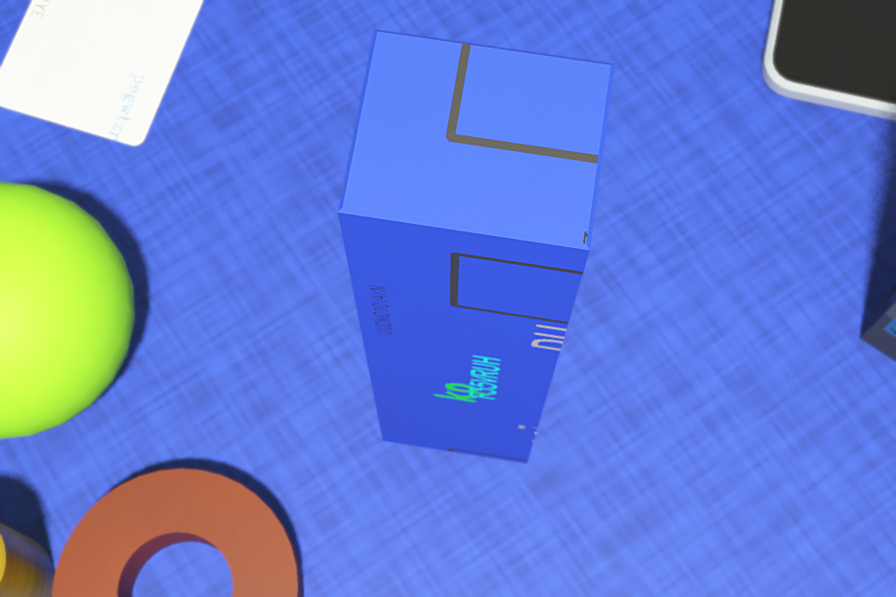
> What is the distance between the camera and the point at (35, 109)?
around 44.5cm
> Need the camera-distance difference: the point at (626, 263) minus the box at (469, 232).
around 19.5cm
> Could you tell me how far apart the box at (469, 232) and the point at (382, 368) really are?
around 10.2cm
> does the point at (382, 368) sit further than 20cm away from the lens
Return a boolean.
true
